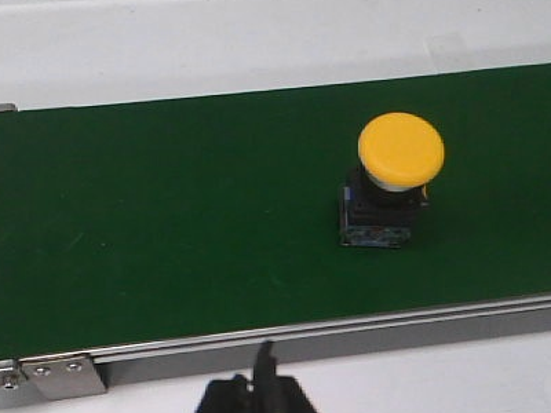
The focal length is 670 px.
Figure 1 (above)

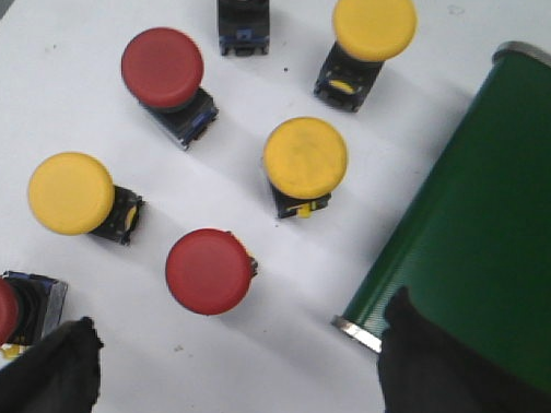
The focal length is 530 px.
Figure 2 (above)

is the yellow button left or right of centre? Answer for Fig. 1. right
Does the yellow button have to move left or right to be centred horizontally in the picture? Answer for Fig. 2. right
